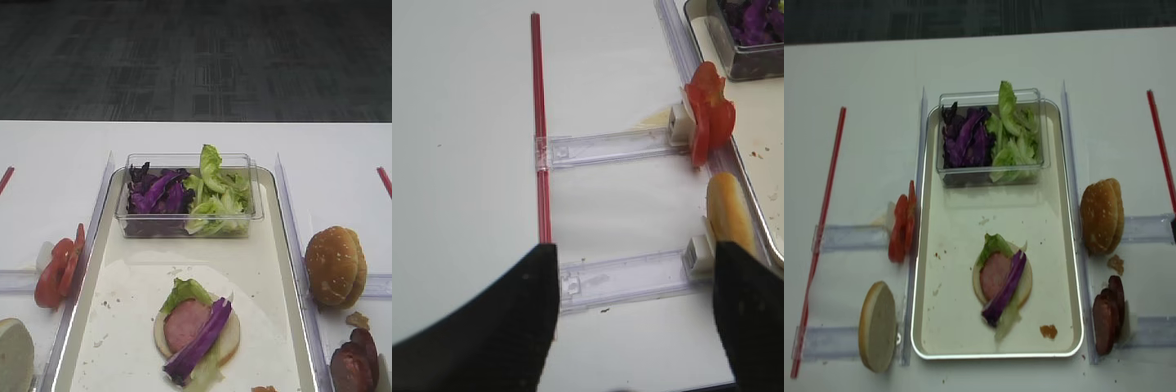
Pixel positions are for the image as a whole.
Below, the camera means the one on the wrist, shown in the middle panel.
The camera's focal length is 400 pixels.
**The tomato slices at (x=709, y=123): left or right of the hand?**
right

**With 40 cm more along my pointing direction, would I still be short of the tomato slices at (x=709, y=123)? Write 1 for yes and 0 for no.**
0

